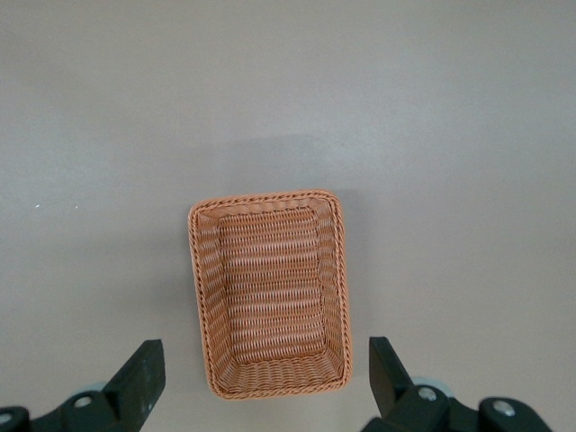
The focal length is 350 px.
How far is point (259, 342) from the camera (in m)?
0.631
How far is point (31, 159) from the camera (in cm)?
59.8
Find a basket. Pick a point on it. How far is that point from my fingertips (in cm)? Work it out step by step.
Where the fingertips would meet: pixel (267, 344), depth ≈ 16.4 cm
Basket: pixel (266, 251), depth ≈ 61.4 cm
Forward = object depth - fingertip depth = 61.4 - 16.4 = 45.0 cm
Right of the fingertips ≈ -3.0 cm
Down from the fingertips ≈ 0.0 cm
Total distance = sqrt(forward^2 + right^2 + down^2) = sqrt(45.0^2 + (-3.0)^2 + 0.0^2) = 45.1 cm
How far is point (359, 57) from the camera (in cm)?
57.9
